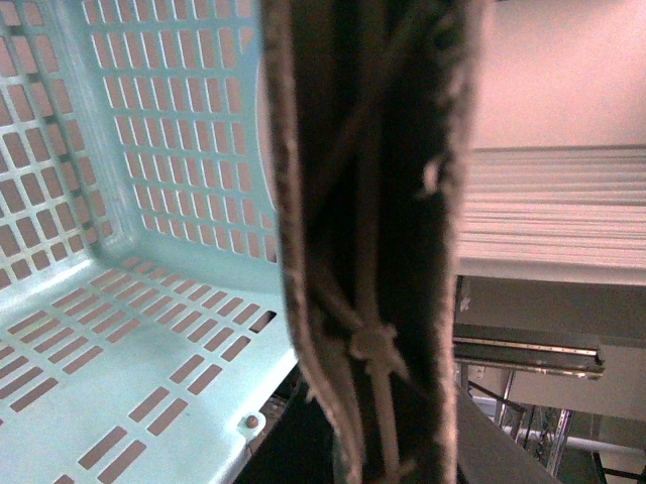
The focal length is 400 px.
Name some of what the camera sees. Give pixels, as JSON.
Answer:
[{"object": "brown bar", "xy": [405, 202]}]

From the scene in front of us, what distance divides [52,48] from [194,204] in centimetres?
13.8

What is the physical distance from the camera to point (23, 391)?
243 mm

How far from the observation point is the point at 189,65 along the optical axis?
0.26m

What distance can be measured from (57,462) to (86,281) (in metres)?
0.15

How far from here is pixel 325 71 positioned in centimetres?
5.3

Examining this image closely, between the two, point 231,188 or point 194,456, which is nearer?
point 194,456

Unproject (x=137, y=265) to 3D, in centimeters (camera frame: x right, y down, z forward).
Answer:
(-15.7, 1.5, 34.0)

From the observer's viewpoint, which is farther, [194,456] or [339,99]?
[194,456]

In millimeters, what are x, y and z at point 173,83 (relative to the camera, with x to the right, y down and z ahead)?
(-102, -112, 272)

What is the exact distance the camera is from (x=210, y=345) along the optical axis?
27.0 centimetres

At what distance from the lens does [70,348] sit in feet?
0.89

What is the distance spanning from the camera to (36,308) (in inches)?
11.84

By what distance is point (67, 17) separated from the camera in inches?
10.53

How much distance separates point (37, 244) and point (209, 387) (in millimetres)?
182

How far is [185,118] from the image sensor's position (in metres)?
0.28

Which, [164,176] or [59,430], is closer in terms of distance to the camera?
[59,430]

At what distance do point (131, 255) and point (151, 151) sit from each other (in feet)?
0.32
